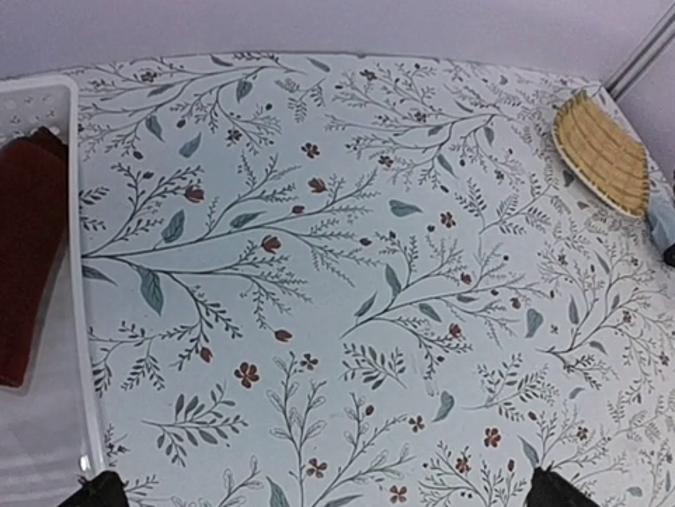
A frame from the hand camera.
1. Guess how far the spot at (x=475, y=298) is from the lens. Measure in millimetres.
The camera is 406 mm from the spot at (x=475, y=298).
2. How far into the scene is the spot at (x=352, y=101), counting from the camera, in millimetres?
Estimated at 480 mm.
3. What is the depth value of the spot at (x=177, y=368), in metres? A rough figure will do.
The camera is 0.30 m from the spot at (x=177, y=368).
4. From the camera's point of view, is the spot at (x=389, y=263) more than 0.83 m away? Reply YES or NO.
NO
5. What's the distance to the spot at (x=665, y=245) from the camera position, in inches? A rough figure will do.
21 in from the camera.
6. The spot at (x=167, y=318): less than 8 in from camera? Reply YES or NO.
NO
